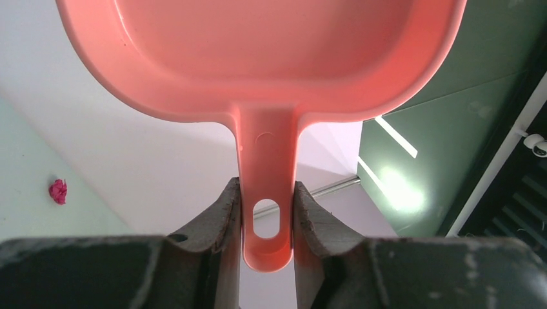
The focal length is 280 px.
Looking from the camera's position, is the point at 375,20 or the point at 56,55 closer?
the point at 375,20

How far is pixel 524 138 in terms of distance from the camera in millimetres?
1663

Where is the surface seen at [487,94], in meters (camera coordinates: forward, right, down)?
(1.665, 1.293, -0.373)

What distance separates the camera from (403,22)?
120mm

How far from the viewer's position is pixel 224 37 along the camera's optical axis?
0.417 feet

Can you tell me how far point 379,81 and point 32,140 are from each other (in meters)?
0.813

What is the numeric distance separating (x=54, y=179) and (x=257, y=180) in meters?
0.773

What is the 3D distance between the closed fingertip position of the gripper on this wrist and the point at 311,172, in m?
1.035

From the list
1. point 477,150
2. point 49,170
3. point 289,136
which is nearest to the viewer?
point 289,136

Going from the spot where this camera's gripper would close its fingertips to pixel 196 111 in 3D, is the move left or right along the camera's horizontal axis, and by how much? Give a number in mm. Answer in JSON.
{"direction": "left", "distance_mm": 31}

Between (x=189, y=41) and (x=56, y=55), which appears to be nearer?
(x=189, y=41)

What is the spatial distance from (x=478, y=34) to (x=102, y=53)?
1806 mm

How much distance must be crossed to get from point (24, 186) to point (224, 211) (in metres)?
0.703

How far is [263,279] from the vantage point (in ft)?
3.279

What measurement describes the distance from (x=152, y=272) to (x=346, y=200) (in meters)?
1.266

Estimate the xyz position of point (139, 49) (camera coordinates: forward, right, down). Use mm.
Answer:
(123, -61, -48)

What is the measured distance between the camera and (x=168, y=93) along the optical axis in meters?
0.121

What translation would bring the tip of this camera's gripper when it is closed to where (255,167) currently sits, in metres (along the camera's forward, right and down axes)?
(-0.028, -0.007, -0.013)

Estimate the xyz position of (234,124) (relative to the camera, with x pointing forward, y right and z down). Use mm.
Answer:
(115, -17, -13)

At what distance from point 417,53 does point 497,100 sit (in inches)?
83.26

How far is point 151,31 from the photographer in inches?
4.84

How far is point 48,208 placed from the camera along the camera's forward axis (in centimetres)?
62.8

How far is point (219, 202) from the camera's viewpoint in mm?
112

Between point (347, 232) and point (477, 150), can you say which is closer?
point (347, 232)

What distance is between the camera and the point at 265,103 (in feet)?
0.380

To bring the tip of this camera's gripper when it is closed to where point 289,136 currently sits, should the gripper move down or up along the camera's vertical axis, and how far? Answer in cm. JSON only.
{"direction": "up", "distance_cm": 2.6}

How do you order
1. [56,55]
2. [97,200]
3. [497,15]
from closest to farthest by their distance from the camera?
1. [56,55]
2. [97,200]
3. [497,15]
